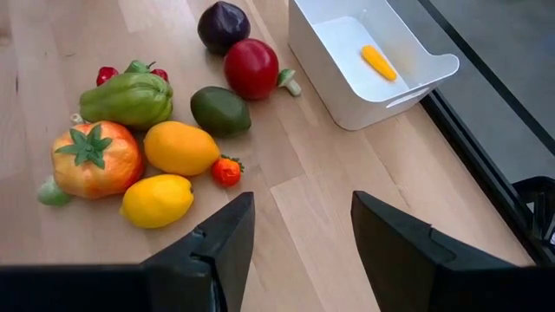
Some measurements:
Quick one: lateral offset from the jaws to the red apple (centimetres)? A rough figure will do.

4 cm left

What vertical jog, in the tool frame, puts the fingertips in line with the red apple (centimetres)? A rough figure will do.

4 cm up

How much further along its pointing direction must the tool tip go to reach the level of the red apple (centimetres)? A rough figure will do.

25 cm

